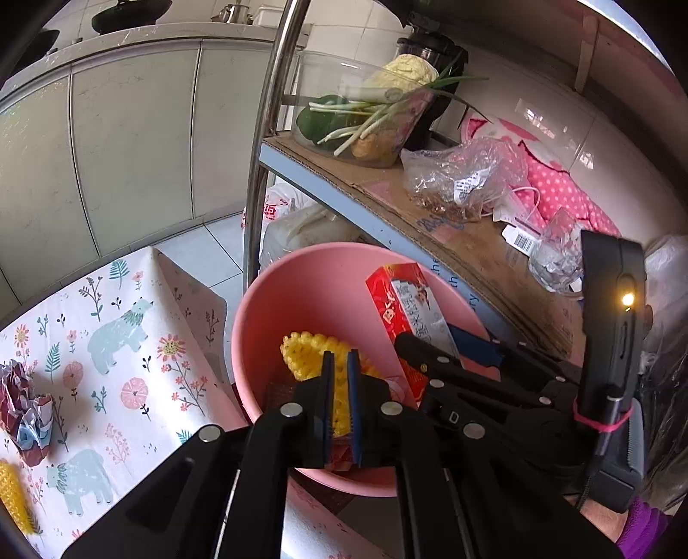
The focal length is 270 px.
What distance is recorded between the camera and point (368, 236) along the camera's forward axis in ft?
1.10

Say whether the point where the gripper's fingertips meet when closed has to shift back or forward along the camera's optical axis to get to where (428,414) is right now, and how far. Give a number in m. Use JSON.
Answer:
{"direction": "back", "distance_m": 0.027}

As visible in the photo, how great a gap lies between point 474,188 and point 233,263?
812mm

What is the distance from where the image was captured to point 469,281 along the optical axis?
0.820 feet

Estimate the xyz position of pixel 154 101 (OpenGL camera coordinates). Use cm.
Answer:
(-52.9, 53.8, -45.6)

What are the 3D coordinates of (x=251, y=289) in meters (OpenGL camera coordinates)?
(-0.067, 0.002, -0.189)

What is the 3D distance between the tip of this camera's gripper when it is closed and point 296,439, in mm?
62

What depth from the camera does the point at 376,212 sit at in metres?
0.29

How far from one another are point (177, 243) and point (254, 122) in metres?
0.53

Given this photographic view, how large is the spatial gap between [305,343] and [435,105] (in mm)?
456

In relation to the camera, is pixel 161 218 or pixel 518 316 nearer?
pixel 518 316

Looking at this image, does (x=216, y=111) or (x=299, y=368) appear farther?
(x=216, y=111)

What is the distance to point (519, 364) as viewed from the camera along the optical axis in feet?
0.48

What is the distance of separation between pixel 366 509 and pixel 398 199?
0.43m

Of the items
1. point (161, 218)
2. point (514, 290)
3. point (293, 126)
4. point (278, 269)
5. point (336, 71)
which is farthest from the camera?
point (161, 218)

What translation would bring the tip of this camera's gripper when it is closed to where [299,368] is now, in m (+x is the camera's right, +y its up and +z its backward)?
(-0.023, -0.007, -0.009)

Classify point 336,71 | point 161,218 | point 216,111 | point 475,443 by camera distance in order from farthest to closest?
point 161,218 > point 216,111 > point 336,71 > point 475,443

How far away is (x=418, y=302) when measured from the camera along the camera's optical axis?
0.631ft

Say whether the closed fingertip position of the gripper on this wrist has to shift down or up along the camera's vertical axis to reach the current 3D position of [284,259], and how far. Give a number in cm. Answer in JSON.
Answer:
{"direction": "up", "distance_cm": 6.3}

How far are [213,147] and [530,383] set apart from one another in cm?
99.0

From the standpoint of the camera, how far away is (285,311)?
0.24 metres

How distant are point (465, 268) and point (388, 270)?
0.11 m

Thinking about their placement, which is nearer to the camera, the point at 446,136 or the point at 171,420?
the point at 171,420

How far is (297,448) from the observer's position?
6.8cm

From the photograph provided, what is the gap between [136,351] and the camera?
137 millimetres

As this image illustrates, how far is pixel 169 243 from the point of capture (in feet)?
2.77

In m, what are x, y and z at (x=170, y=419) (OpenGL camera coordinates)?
(-0.102, -0.076, -0.120)
